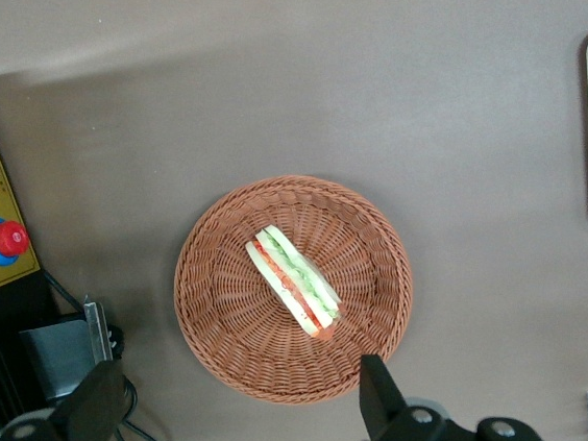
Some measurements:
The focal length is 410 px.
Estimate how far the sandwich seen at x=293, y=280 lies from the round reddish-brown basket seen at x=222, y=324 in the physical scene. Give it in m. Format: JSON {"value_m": 0.151}
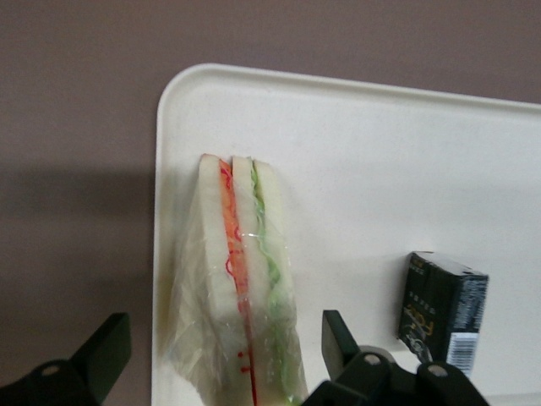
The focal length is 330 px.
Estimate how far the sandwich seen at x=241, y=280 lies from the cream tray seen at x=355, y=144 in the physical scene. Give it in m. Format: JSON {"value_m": 0.135}
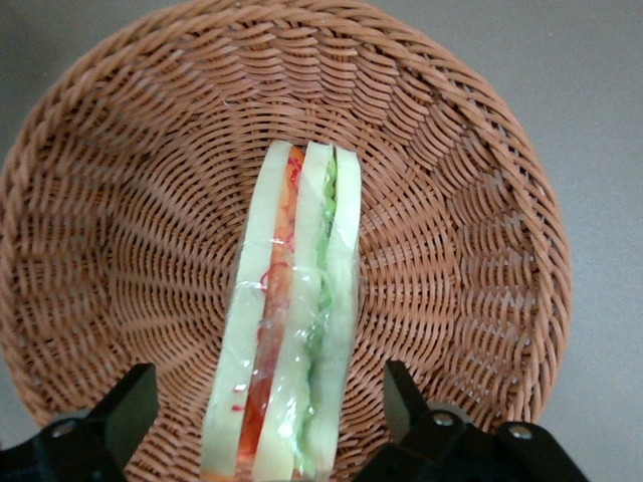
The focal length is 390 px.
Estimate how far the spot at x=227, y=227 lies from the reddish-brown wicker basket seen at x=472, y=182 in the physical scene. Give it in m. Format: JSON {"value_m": 0.139}
